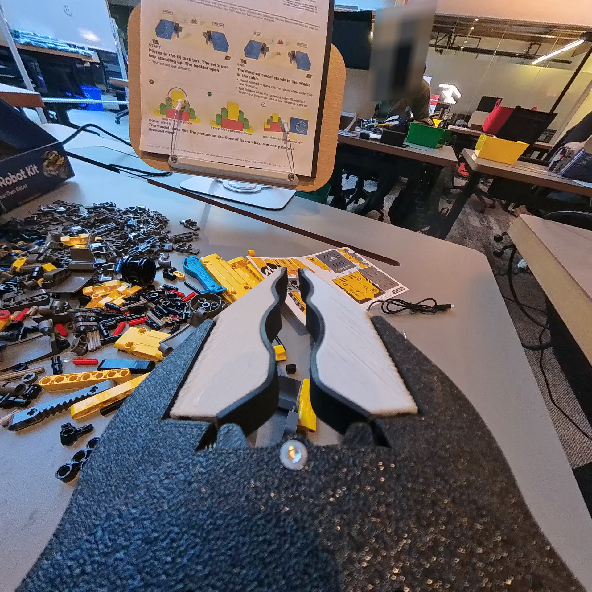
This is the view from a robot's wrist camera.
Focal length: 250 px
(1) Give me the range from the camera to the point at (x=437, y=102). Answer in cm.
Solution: 317.4 cm
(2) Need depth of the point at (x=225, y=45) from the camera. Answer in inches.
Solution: 15.4 in
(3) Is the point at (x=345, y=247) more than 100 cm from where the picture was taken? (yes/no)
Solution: no
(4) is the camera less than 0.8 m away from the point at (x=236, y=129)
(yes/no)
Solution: yes
